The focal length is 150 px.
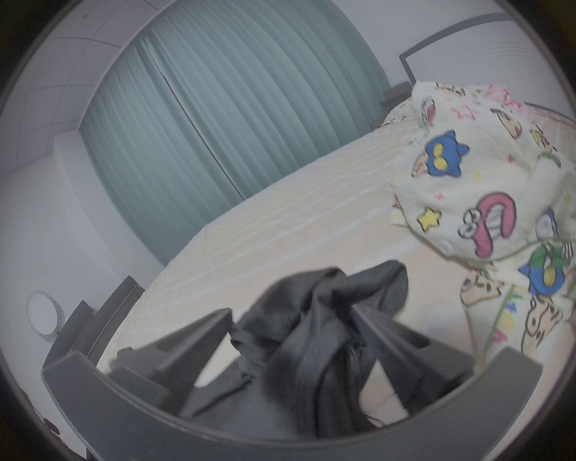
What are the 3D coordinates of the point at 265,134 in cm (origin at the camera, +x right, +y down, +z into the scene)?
(-18.3, -79.8, 114.7)

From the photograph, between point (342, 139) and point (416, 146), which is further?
point (342, 139)

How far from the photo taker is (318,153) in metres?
1.222

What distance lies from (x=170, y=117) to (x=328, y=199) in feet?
5.488

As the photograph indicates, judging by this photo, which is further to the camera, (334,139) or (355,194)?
(334,139)

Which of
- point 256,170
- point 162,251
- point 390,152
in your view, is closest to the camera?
point 390,152

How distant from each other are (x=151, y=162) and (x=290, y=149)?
143.7cm

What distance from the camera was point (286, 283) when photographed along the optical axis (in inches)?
4.97

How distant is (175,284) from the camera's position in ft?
1.340

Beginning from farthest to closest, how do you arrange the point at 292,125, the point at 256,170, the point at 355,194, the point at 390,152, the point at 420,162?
the point at 256,170 > the point at 292,125 > the point at 390,152 > the point at 355,194 > the point at 420,162

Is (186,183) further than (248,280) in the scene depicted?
Yes

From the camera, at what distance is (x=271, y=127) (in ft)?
3.684

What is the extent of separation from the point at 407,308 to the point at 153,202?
213.0 cm

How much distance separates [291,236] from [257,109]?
4.199 feet

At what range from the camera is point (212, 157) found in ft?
4.020

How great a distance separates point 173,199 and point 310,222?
172.4cm

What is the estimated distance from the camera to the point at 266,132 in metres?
1.143

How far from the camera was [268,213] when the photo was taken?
47.5 cm

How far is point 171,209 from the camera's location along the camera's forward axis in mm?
1465

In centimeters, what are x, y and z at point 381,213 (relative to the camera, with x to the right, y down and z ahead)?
(12.8, -2.4, 19.2)

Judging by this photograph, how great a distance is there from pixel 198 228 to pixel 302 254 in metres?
1.698

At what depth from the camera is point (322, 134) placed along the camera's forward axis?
1.145 m

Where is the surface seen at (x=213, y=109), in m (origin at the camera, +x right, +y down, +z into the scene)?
(-0.623, -1.020, 1.027)
